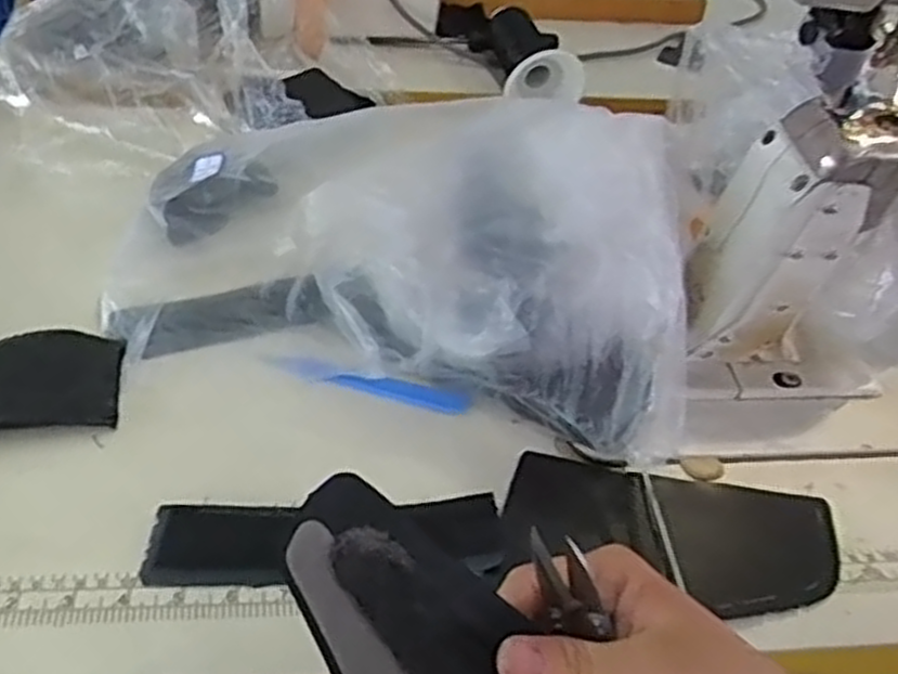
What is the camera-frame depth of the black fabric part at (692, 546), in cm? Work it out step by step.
Edges: (501, 514), (841, 569)
Real size across the line of sight ≈ 18.5 cm
Size in the image = √((841 - 501)² + (569 - 514)²) = 344 px
Focal length ≈ 860 px
Distance from the camera = focal length · real size / size in the image = 860 · 18.5 / 344 = 46.2 cm
